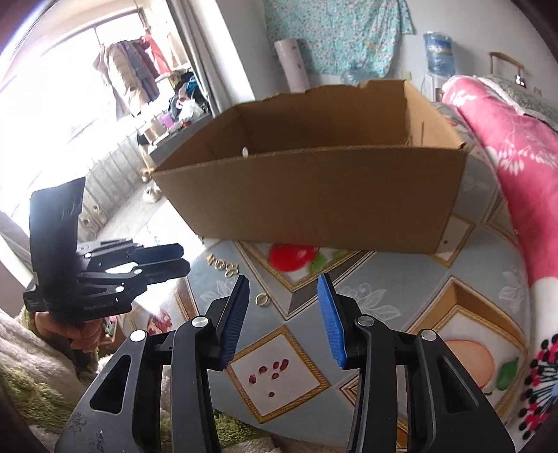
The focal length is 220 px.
How far away from the viewer does pixel (x=277, y=290) sit?
Approximately 18.7 centimeters.
Distance between pixel (x=277, y=290) and pixel (x=391, y=312) please
Approximately 10.0 centimeters.
How far into the scene is pixel (x=293, y=174), counting from the camera?
Approximately 13.9 centimeters.
